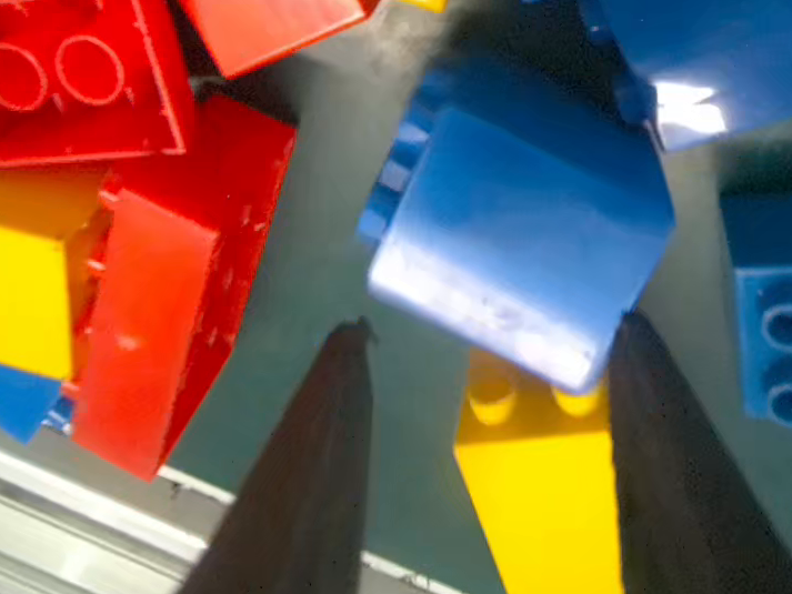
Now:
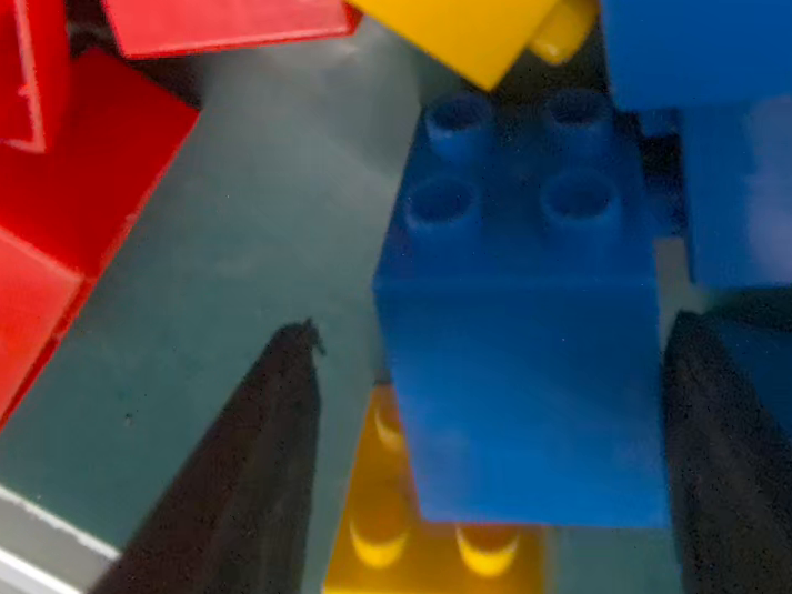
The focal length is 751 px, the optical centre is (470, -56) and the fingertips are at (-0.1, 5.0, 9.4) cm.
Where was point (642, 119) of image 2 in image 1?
[597, 27]
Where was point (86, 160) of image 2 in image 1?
[219, 165]
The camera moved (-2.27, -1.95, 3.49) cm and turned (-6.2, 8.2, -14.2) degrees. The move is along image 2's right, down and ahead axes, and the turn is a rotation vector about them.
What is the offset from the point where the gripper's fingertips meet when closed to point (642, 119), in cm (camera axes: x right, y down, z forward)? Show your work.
Same point in image 1: (597, 27)
Lens distortion: small
With the camera's turn undone = (597, 27) rotated by (6.2, -8.2, 14.2) degrees = (475, -40)
Parallax in x = 475 - 642 = -167 px
Pixels from centre = 475 - 470 = 5 px
Depth = (focal length * move right - pixels from centre * move ahead) / parallax = (751 * (-2.27) - 5 * 3.49) / (-167) = (-1704.77 - 17.45) / (-167) = -1722.22 / (-167) = 10.3 cm
Right of the camera = (x - centre x) * depth / focal length = (642 - 470) * 10.3 / 751 = 2.4 cm
Down from the camera = (y - centre y) * depth / focal length = (119 - (-56)) * 10.3 / 751 = 2.4 cm
From the fingertips = (right, down, depth) - fingertips = (2.4, 2.4, 10.3) - (-0.1, 5.0, 9.4) = (2.5, -2.6, 0.9) cm
Between the fingers? no
